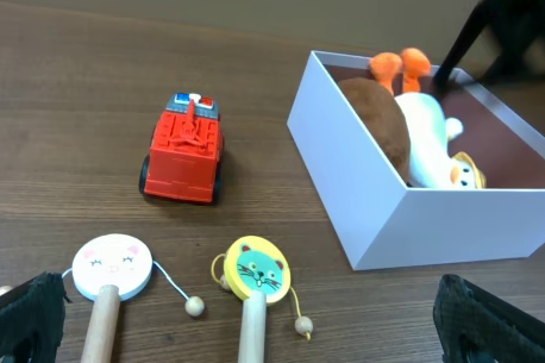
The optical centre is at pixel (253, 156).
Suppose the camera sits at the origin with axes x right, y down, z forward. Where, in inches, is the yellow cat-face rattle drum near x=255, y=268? (0.1, 3.0, 10.4)
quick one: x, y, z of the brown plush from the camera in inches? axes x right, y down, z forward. (4.1, -2.2, 13.8)
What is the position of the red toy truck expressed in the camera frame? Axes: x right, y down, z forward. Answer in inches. (-2.0, 0.6, 11.1)
